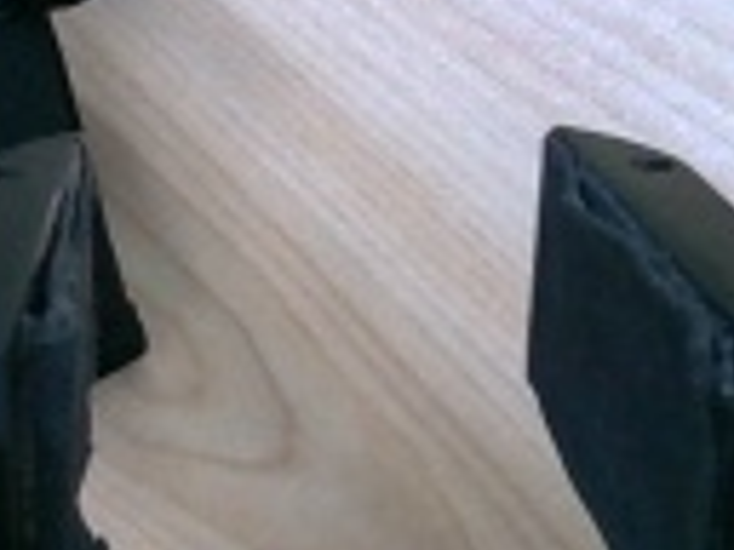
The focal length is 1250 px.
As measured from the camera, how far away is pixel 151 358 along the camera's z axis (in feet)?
0.519

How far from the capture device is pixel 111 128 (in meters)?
0.166

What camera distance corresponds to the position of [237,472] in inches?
6.08

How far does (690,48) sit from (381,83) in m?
0.040

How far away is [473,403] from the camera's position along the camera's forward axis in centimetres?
15.5

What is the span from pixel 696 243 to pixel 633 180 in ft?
0.037

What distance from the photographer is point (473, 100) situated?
0.165m

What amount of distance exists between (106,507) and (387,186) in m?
0.054

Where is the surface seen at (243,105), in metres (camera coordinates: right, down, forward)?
(-0.017, -0.023, 0.166)

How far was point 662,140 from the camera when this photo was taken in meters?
0.163

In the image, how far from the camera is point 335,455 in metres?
0.155

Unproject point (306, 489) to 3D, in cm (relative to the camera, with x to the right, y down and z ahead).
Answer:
(-0.8, 2.6, 15.4)

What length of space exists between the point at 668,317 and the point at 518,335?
0.077 meters

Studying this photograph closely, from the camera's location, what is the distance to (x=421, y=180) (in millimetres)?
163

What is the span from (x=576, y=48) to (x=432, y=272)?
3.6 centimetres

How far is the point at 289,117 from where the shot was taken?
166 mm

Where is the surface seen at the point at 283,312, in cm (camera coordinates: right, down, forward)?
(-1.1, 0.5, 15.9)
